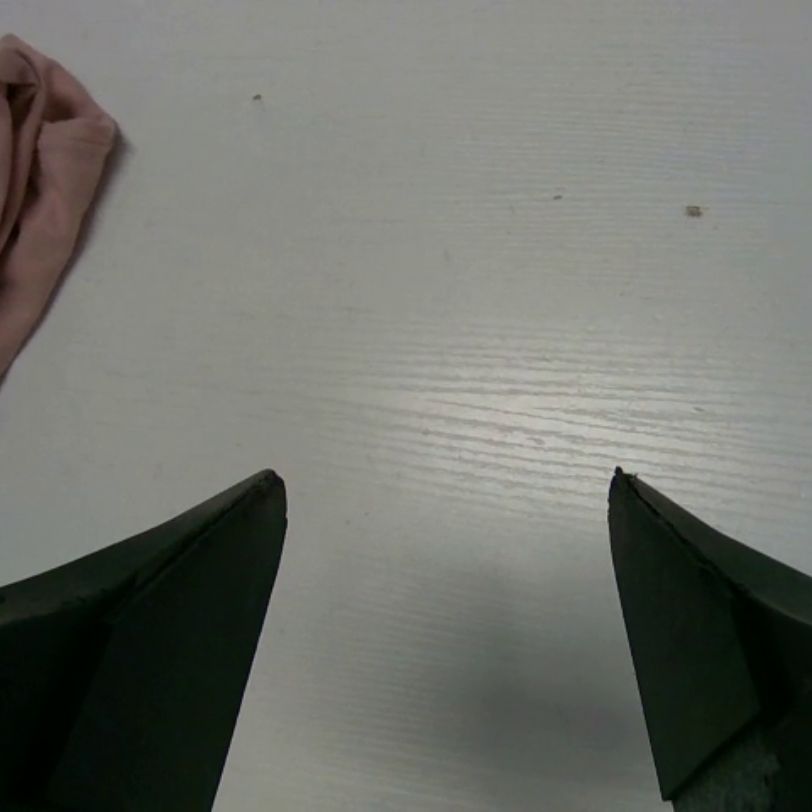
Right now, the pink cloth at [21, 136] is 28.9 cm from the gripper tips.
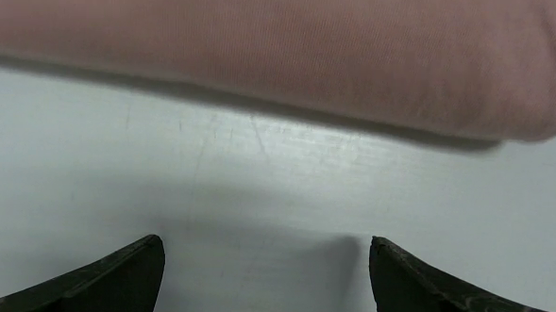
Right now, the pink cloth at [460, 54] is 9.8 cm from the gripper tips.
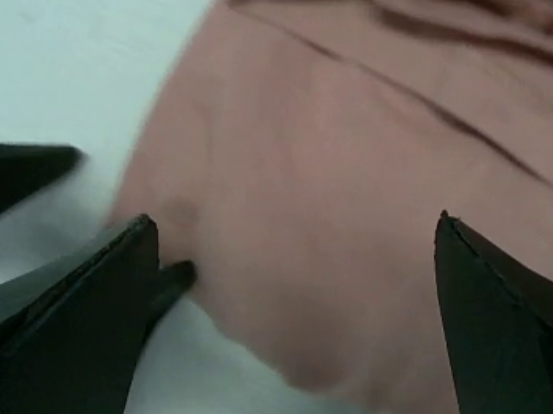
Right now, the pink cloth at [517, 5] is 14.3 cm from the gripper tips.
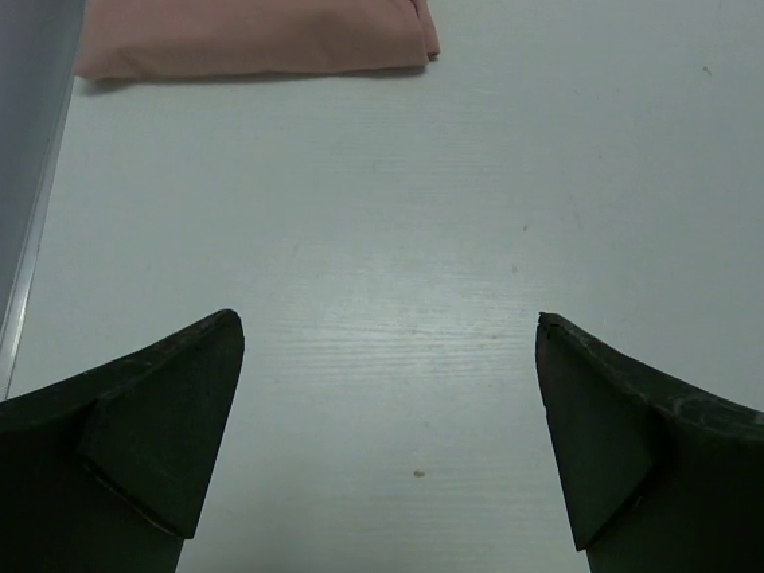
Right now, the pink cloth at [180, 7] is 32.9 cm from the gripper tips.
